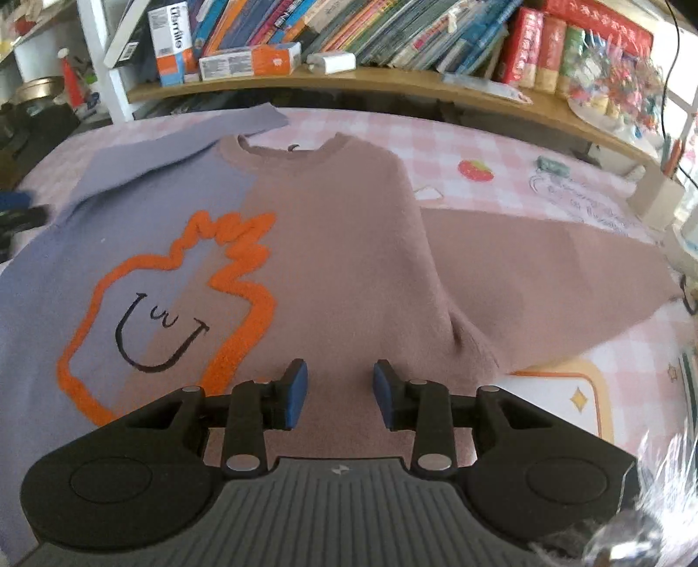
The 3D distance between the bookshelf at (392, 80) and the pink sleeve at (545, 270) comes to 31.5 cm.
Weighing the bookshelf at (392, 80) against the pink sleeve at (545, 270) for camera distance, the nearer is the pink sleeve.
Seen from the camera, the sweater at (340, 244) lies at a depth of 21.5 cm.
